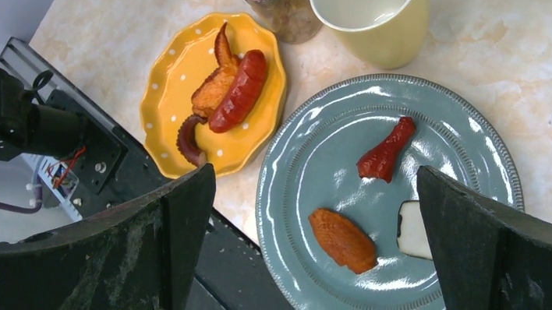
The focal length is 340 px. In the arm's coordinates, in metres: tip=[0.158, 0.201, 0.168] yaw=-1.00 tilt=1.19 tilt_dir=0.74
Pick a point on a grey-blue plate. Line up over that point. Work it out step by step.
Grey-blue plate: at (345, 119)
Going straight down, the gripper lands at: (387, 196)
Error right in the image ≈ -0.034 m
Error up in the image ≈ 0.069 m
Image right, in the arm's axes = (cos(yaw), sin(yaw)) = (cos(-1.00), sin(-1.00)) = (0.540, -0.841)
Image up, in the arm's axes = (-sin(yaw), cos(yaw)) = (0.841, 0.540)
Move = error right * image right + error up * image up = -0.034 * (0.540, -0.841) + 0.069 * (0.841, 0.540) = (0.040, 0.066) m
Target = tip + move = (0.158, 0.201) + (0.040, 0.066) = (0.198, 0.267) m
Distance to move = sqrt(0.040^2 + 0.066^2) = 0.077 m
Lined up already (within 0.02 m)? 0.077 >= 0.02, so no
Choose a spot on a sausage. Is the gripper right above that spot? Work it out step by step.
Sausage: at (232, 110)
Going straight down, the gripper lands at: (387, 196)
Error right in the image ≈ -0.145 m
Error up in the image ≈ 0.085 m
Image right, in the arm's axes = (cos(yaw), sin(yaw)) = (cos(-1.00), sin(-1.00)) = (0.540, -0.841)
Image up, in the arm's axes = (-sin(yaw), cos(yaw)) = (0.841, 0.540)
Move = error right * image right + error up * image up = -0.145 * (0.540, -0.841) + 0.085 * (0.841, 0.540) = (-0.007, 0.168) m
Target = tip + move = (0.158, 0.201) + (-0.007, 0.168) = (0.151, 0.369) m
Distance to move = sqrt((-0.007)^2 + 0.168^2) = 0.168 m
Lined up (within 0.02 m)? 0.168 >= 0.02, so no
